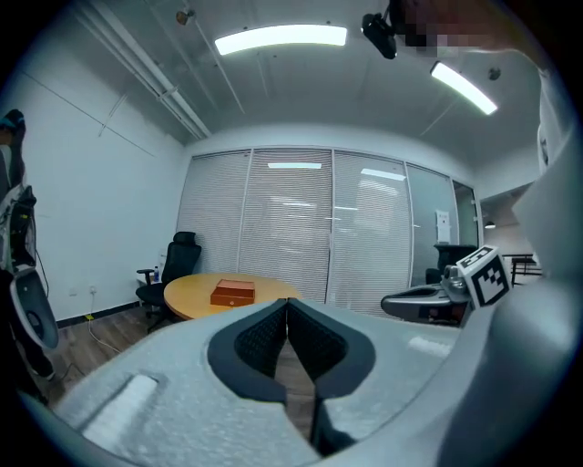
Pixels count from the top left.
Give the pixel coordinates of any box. <234, 293>
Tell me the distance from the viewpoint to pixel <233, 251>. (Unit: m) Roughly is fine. The camera sees pixel <233, 251> at a depth of 1.7 m.
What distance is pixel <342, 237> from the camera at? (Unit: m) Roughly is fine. Pixel <342, 237> appears at a camera distance of 1.6 m.
